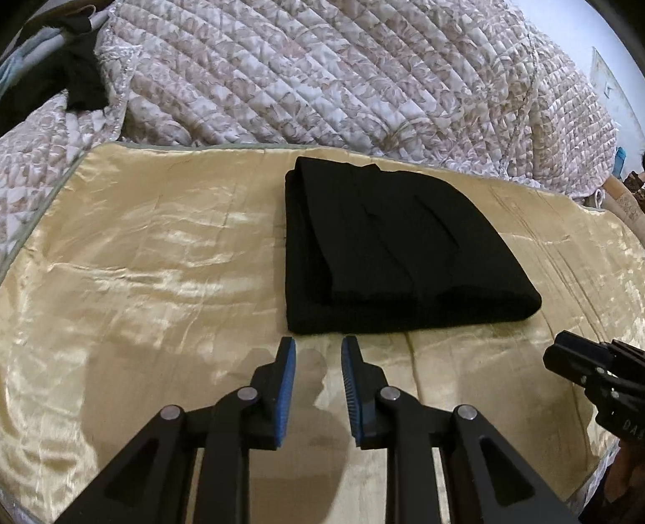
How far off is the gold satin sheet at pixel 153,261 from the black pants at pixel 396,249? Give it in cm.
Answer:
approximately 19.1 centimetres
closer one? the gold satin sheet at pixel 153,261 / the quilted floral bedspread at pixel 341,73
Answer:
the gold satin sheet
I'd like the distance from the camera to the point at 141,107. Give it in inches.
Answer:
approximately 11.1 inches
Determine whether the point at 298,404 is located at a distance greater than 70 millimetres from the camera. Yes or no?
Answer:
yes
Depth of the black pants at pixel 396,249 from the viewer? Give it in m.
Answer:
approximately 0.171 metres
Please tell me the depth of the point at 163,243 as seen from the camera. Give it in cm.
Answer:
approximately 19.6 centimetres
